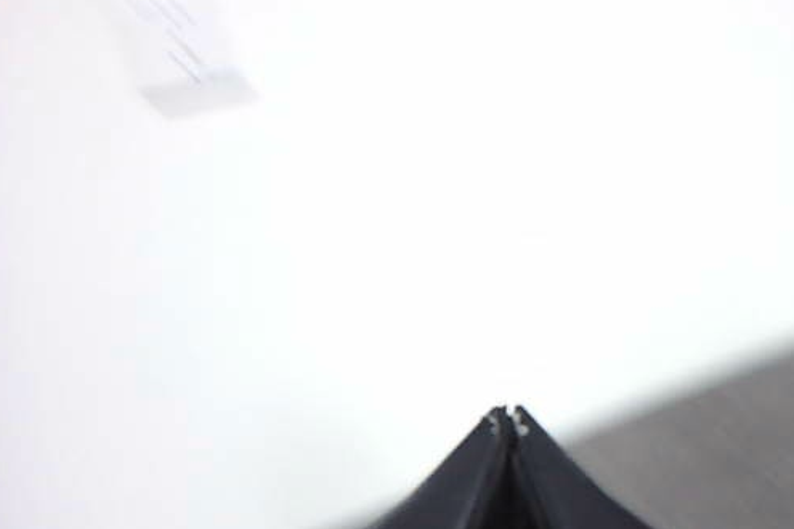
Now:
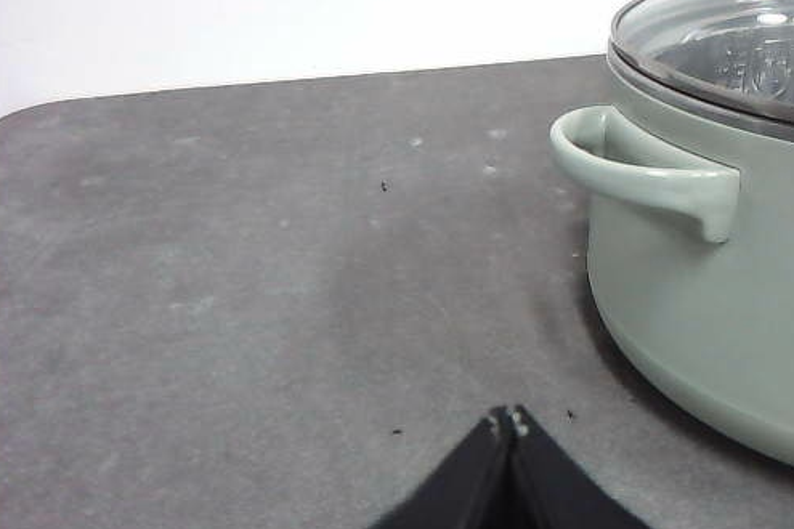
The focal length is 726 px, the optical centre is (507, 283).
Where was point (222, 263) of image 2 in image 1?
out of view
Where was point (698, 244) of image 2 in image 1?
out of view
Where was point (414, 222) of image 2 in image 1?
out of view
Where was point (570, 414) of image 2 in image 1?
out of view
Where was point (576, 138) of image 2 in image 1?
out of view
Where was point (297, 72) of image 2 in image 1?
out of view
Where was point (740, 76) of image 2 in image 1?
out of view
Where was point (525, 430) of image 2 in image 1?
on the gripper
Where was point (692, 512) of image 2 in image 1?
out of view
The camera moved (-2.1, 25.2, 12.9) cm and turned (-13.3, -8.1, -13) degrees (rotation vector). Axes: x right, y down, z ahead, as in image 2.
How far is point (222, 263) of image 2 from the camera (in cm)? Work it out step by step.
Same point in image 1: out of view, so can't triangulate
Estimated depth ≈ 43.1 cm
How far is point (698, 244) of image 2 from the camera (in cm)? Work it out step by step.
Same point in image 1: out of view, so can't triangulate
Estimated depth ≈ 23.7 cm
